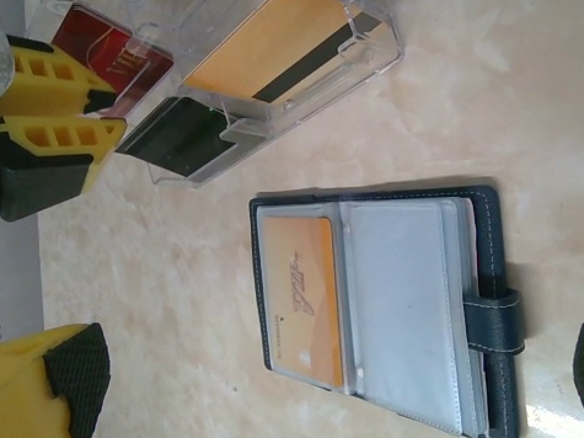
> If the card holder at 426,326 were picked up and set down at the orange-gold card at 303,308, which way would it have moved across the image: left or right?
left
> Direction check: does moving the red card at 91,37 to the orange-gold card at 303,308 mean going left or right in the image?
right
> vertically in the picture, does the orange-gold card at 303,308 go down or up to reach the red card at 91,37?
up
> In this photo, which way must the red card at 91,37 travel vertically to reach the card holder at 426,326: up or down?
down
> Is the card holder at 426,326 wider than 200 millimeters in width?
No.
